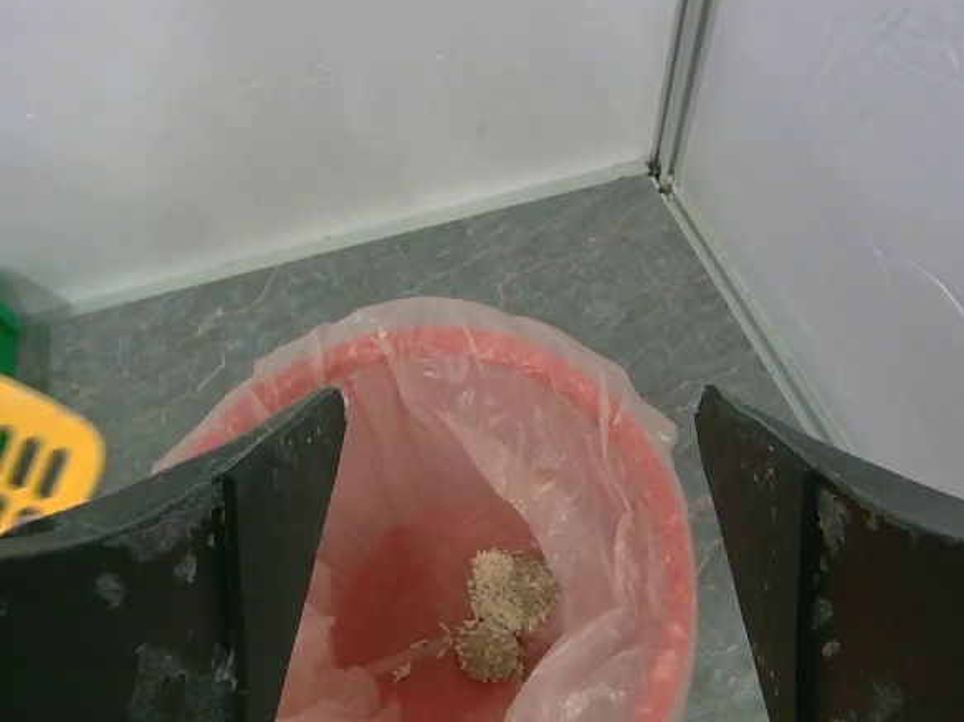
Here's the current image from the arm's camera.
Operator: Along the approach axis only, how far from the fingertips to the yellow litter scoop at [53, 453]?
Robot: It's 1.5 cm.
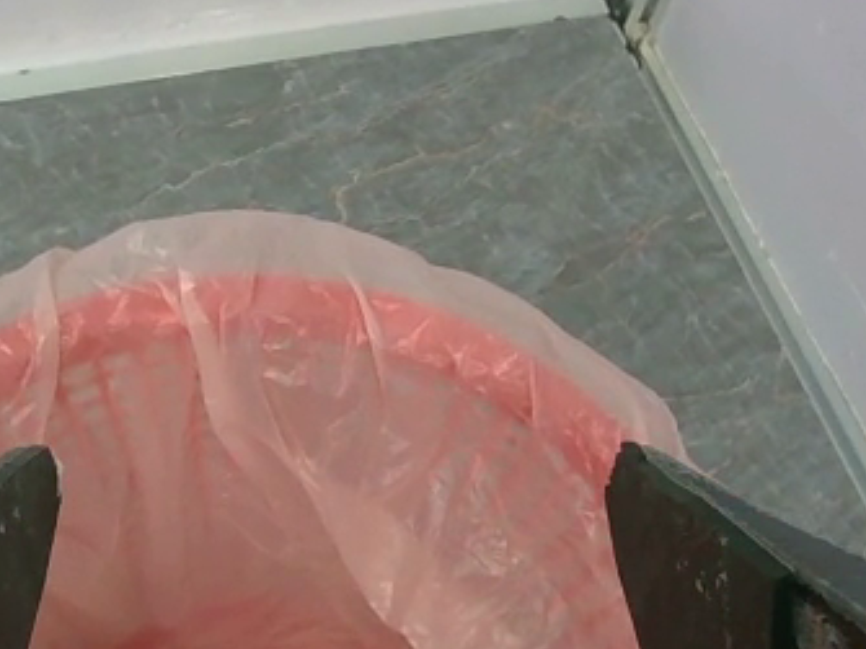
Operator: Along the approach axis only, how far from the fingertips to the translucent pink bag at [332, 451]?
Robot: It's 7.3 cm.
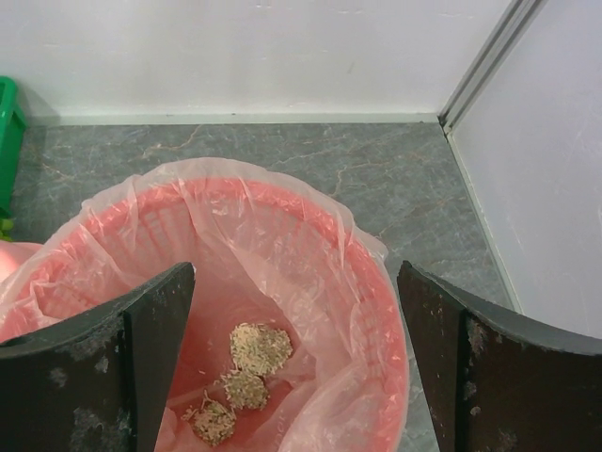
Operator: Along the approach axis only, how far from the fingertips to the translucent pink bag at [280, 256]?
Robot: It's 9.9 cm.
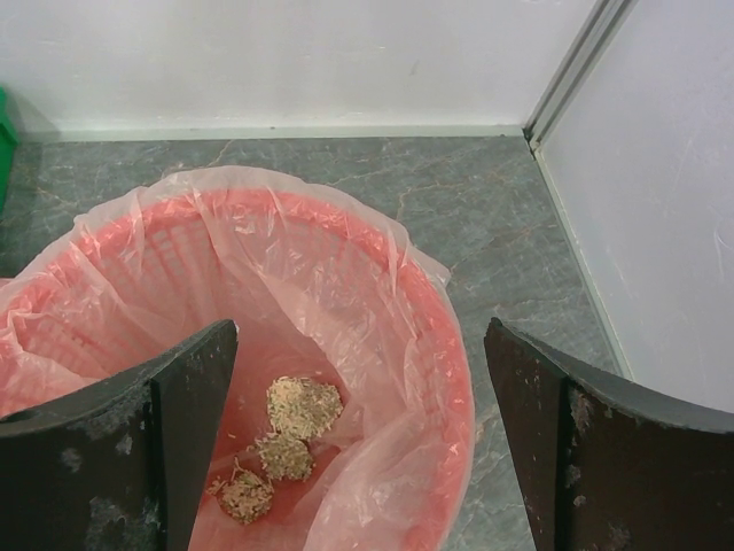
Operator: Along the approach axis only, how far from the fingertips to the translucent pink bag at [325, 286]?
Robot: It's 11.2 cm.
